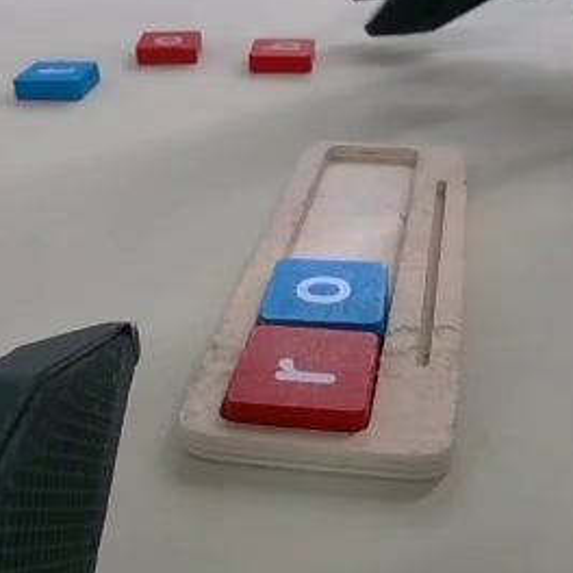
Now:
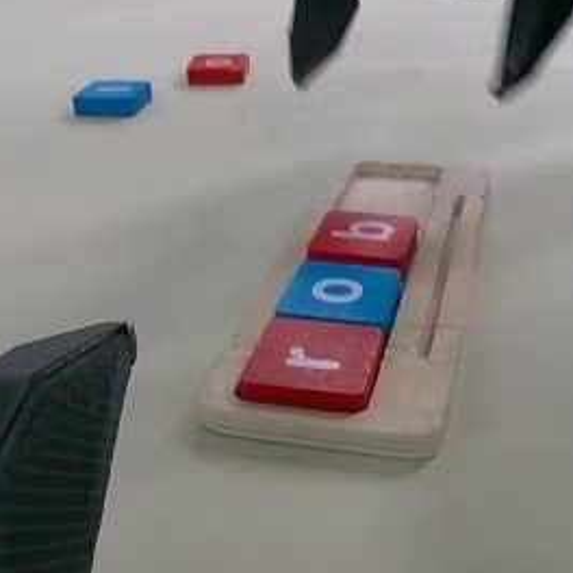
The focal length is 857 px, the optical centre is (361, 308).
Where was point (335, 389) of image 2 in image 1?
[332, 406]
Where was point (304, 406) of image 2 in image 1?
[299, 425]
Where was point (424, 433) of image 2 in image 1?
[433, 452]
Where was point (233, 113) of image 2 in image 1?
[187, 96]
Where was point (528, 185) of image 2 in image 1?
[508, 170]
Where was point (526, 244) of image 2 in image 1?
[511, 233]
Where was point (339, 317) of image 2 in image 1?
[328, 322]
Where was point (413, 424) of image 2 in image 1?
[420, 442]
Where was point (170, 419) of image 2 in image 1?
[149, 443]
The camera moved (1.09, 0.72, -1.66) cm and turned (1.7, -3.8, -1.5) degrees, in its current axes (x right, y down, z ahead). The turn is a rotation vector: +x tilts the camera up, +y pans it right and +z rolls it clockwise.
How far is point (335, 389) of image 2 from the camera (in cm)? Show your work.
Match in image 1: (332, 406)
Lens distortion: small
Corrected for the turn = (332, 406) rotated by (-1.7, 3.8, 1.5) degrees = (386, 432)
Disparity in x = 386 − 335 = 51 px
Pixels from centre = 386 − 361 = 25 px
Depth = (focal length × move right − pixels from centre × move ahead) ÷ disparity = (857 × 1.09 − 25 × (-1.66)) ÷ 51 = (934.13 − (-41.5)) ÷ 51 = 975.63 ÷ 51 = 19.1 cm
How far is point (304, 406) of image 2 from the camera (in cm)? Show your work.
Match in image 1: (299, 425)
Lens distortion: small
Corrected for the turn = (299, 425) rotated by (-1.7, 3.8, 1.5) degrees = (352, 450)
Disparity in x = 352 − 304 = 48 px
Pixels from centre = 352 − 361 = -9 px
Depth = (focal length × move right − pixels from centre × move ahead) ÷ disparity = (857 × 1.09 − (-9) × (-1.66)) ÷ 48 = (934.13 − 14.94) ÷ 48 = 919.19 ÷ 48 = 19.1 cm
